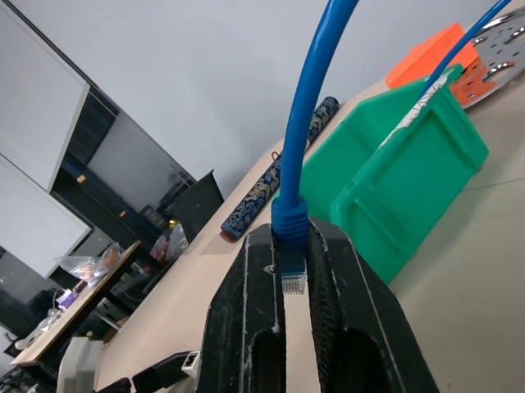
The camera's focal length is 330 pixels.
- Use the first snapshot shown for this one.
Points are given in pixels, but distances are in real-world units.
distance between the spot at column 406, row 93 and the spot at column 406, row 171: 11.5 cm
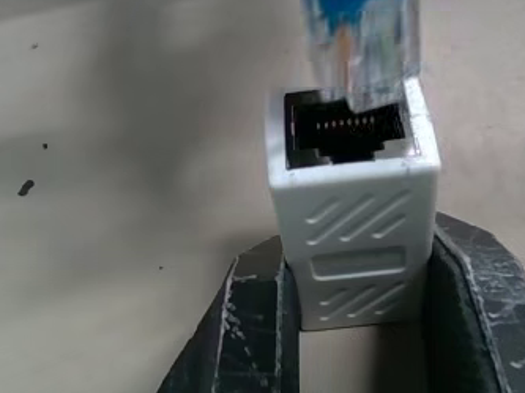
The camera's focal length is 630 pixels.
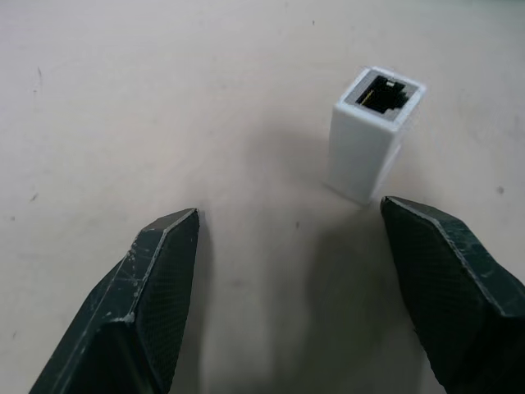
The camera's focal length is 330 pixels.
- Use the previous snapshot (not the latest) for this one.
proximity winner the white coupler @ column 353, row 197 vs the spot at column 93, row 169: the white coupler @ column 353, row 197
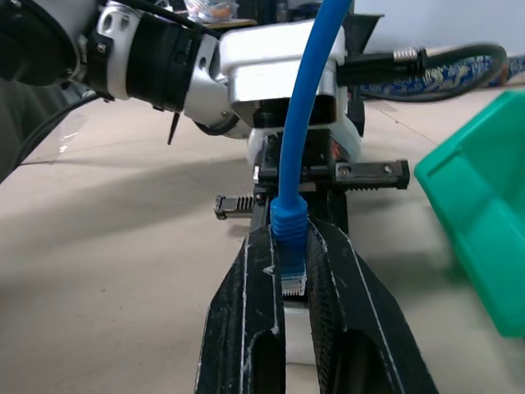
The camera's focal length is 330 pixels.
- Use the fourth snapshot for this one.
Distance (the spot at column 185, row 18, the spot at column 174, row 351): 19.7 cm
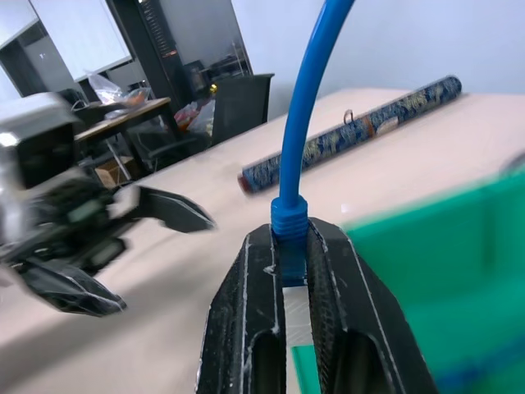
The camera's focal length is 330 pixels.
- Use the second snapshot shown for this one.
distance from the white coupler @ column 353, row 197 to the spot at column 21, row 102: 9.7 cm
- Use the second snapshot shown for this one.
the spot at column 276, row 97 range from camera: 8.5 cm
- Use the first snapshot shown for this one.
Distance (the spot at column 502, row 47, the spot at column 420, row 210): 23.5 cm
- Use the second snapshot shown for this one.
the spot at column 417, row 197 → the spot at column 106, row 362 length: 5.9 cm
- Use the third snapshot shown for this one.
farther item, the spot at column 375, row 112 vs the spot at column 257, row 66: the spot at column 257, row 66
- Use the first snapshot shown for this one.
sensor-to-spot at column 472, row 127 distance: 23.2 cm
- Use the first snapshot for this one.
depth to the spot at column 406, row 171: 21.9 cm
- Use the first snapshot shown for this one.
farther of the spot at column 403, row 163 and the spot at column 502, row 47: the spot at column 502, row 47
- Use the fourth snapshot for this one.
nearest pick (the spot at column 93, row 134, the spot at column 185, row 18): the spot at column 185, row 18
